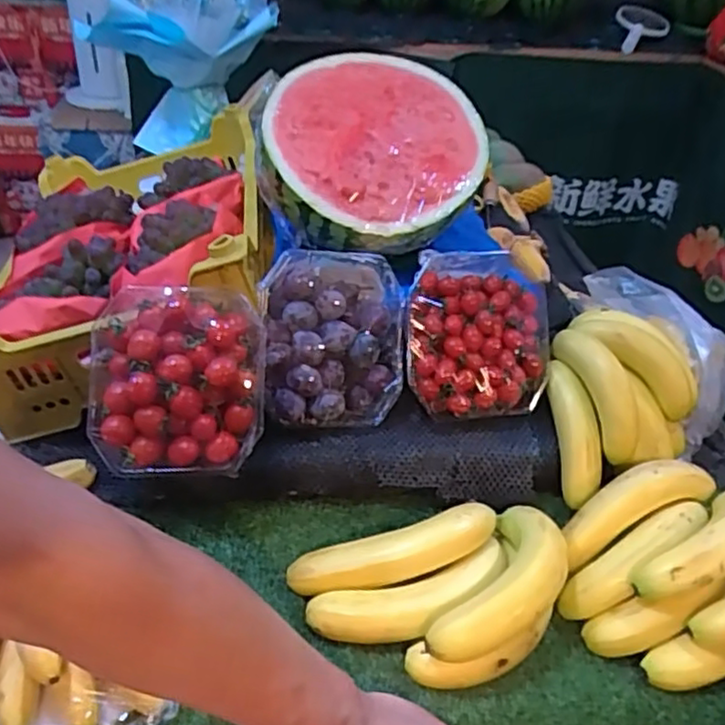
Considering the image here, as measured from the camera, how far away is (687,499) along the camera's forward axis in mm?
575

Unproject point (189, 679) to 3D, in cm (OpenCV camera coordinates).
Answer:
(-8.6, 15.7, 33.2)

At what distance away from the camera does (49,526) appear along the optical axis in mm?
281

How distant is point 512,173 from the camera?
4.033 ft

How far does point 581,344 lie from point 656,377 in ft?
0.285

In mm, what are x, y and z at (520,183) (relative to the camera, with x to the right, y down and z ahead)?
(290, -329, 1234)

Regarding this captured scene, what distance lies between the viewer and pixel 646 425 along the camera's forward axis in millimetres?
621

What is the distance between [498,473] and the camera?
61.6cm

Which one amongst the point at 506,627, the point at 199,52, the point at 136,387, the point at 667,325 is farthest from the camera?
the point at 199,52

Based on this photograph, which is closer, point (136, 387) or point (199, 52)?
point (136, 387)

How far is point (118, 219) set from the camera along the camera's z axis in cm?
77.1

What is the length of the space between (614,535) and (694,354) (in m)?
0.277

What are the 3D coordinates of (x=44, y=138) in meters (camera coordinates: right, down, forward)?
(-1.167, -0.822, 2.456)

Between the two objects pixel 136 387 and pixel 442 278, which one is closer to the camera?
pixel 136 387

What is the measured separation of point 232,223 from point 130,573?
478 millimetres

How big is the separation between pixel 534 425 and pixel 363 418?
0.533ft

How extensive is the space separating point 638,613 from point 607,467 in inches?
5.14

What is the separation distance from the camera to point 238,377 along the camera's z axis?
0.548 meters

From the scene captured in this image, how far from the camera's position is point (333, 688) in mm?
418

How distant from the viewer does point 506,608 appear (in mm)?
477

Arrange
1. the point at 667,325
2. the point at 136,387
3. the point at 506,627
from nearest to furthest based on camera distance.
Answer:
1. the point at 506,627
2. the point at 136,387
3. the point at 667,325

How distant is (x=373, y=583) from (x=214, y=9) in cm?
125.6

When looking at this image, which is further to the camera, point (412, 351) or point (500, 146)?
point (500, 146)
